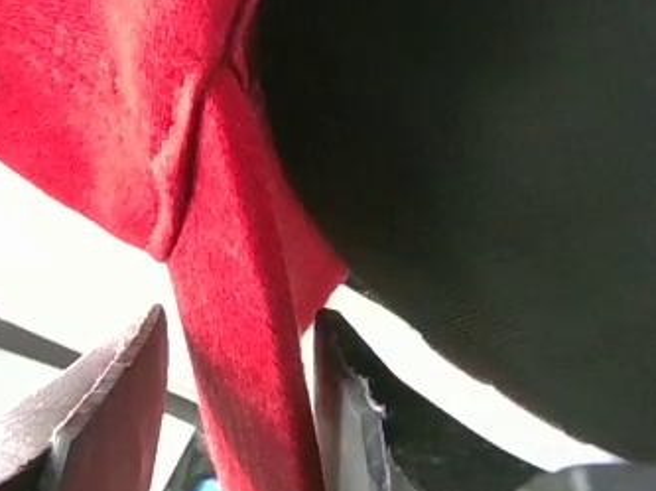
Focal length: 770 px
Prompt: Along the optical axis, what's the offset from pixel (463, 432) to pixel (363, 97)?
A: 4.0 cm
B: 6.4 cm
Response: A

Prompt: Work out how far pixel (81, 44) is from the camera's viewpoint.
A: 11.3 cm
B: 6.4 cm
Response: A

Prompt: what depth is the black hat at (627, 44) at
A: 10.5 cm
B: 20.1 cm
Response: A

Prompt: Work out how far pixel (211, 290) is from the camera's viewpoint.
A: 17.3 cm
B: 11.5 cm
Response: B

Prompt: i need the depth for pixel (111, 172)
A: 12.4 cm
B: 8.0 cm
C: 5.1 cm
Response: A

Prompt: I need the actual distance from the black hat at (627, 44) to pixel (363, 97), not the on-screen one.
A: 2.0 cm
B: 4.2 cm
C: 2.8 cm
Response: B

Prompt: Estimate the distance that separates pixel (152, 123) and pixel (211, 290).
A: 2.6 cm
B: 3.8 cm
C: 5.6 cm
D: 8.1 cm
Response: A

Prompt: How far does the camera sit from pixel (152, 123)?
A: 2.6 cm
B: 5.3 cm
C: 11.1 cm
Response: C

